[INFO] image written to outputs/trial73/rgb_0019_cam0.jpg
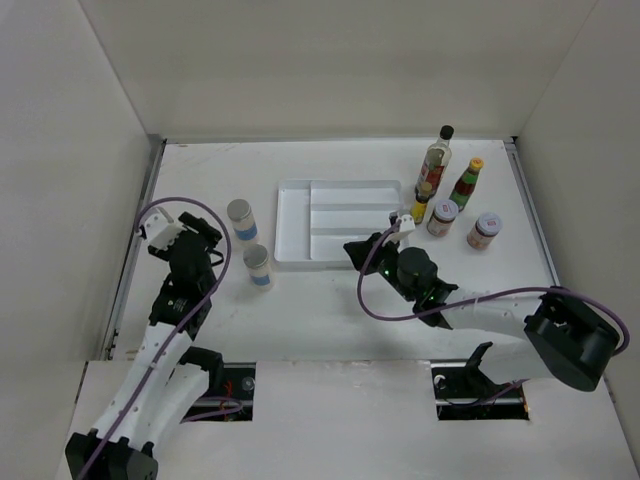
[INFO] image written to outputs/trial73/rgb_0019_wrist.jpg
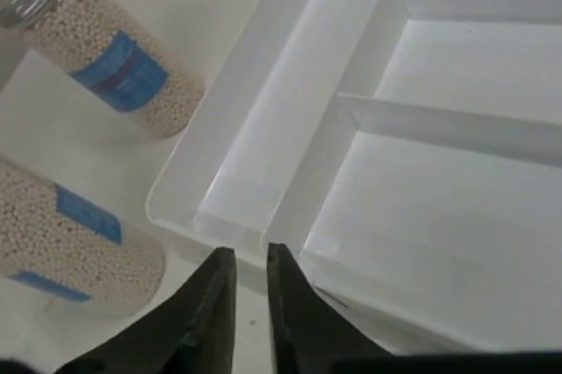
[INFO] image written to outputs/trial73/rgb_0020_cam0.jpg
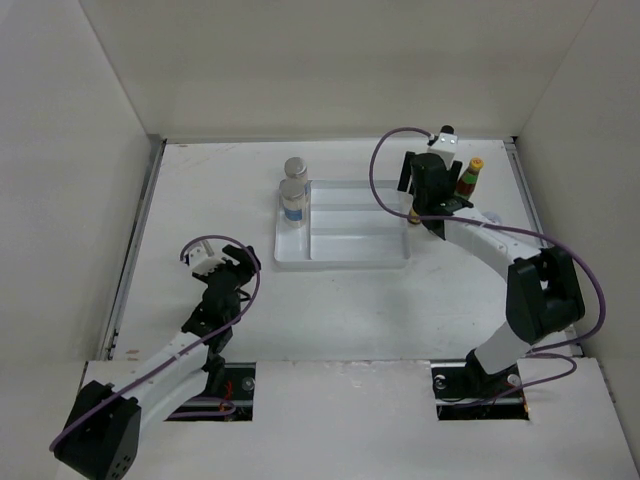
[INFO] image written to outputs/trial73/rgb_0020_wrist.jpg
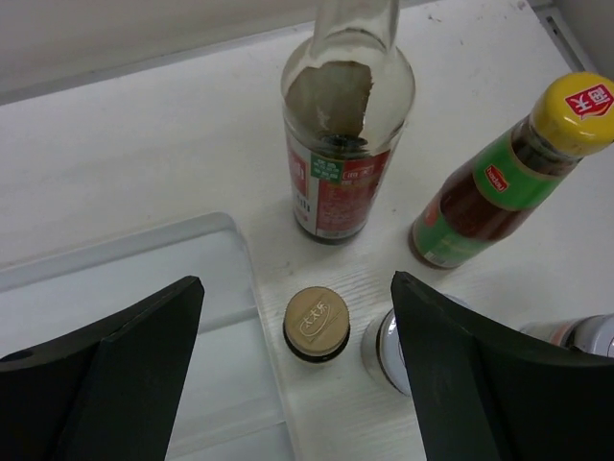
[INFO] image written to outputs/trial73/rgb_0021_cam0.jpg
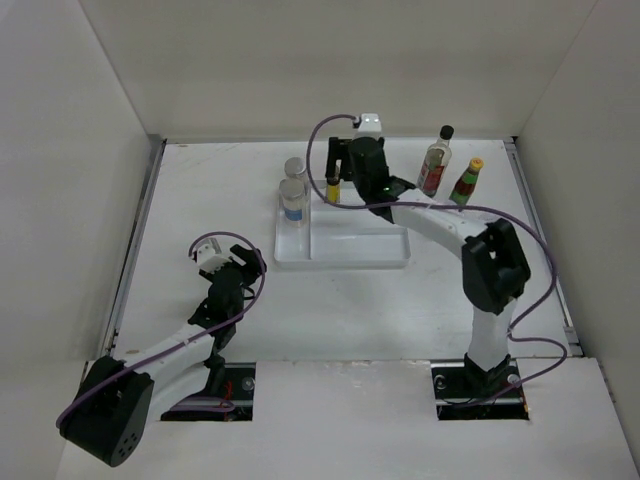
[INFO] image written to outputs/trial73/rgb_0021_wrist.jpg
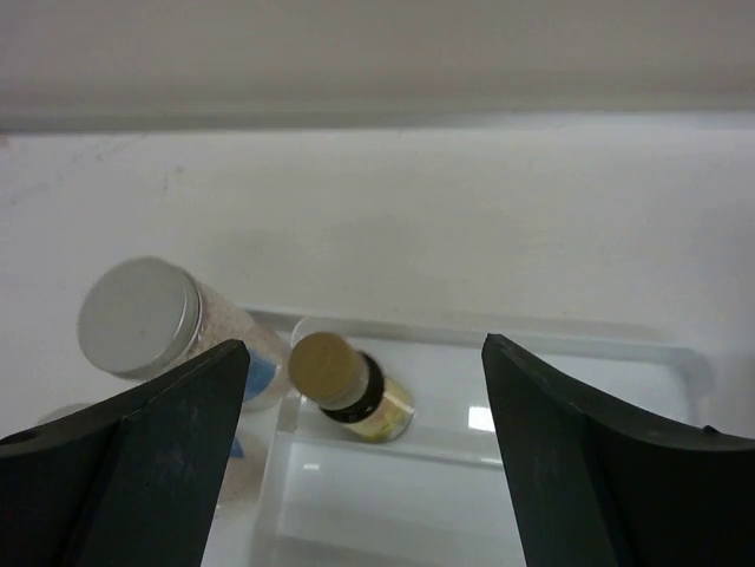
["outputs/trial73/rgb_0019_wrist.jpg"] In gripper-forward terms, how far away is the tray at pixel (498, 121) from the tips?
0.106m in the pointing direction.
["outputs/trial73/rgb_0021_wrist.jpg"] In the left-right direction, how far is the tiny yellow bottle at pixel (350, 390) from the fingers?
Should be 0.007m to the left.
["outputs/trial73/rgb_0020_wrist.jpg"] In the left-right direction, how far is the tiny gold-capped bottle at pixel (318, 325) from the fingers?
About 0.009m to the right, I think.
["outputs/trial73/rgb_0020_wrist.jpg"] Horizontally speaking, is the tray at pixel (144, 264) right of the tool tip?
No.
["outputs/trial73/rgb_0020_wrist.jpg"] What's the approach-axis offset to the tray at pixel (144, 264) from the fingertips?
0.105m more.
